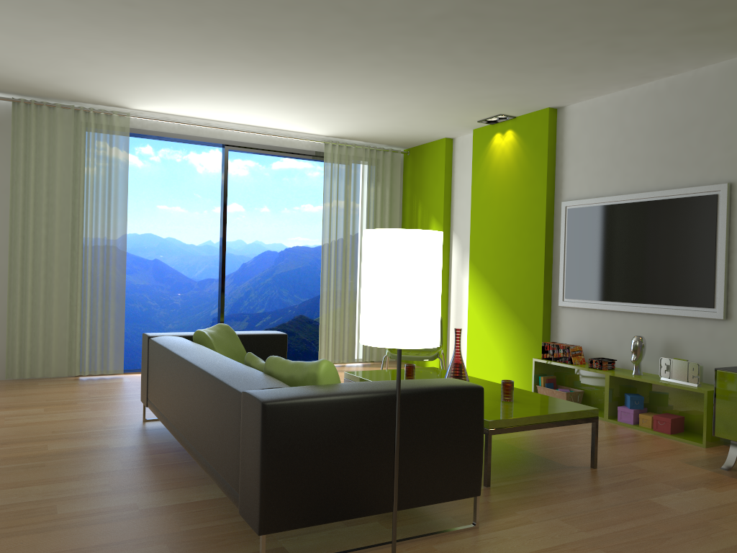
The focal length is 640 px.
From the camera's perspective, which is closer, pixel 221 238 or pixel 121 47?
pixel 121 47

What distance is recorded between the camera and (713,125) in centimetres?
450

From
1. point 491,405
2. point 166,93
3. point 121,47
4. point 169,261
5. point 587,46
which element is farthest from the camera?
point 169,261

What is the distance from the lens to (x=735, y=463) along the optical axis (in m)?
3.87

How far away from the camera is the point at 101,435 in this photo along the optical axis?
411 centimetres

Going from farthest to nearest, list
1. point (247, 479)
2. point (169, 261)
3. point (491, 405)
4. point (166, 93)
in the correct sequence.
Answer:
1. point (169, 261)
2. point (166, 93)
3. point (491, 405)
4. point (247, 479)

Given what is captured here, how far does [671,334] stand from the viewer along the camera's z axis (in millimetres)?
4763

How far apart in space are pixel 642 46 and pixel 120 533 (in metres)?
4.13

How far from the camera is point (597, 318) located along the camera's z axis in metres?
5.37

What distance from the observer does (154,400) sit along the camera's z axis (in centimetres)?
409

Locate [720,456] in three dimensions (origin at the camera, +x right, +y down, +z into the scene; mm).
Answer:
(2212, 1132, 4007)

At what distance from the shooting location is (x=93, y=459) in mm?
3601

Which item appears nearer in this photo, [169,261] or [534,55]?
[534,55]

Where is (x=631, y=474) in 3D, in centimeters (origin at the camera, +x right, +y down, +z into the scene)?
(148, 111, 359)

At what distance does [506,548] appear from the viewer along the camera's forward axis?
2.57 metres

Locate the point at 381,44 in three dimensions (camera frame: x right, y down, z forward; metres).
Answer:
(0.08, -1.57, 4.31)

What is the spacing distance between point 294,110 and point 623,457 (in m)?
4.19

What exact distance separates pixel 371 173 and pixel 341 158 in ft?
1.40

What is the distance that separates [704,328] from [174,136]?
5.20 meters

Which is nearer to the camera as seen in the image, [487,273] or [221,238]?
[487,273]

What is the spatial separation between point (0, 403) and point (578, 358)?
4626mm

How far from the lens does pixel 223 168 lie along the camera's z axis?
6949mm

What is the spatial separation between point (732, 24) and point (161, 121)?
5.00 meters
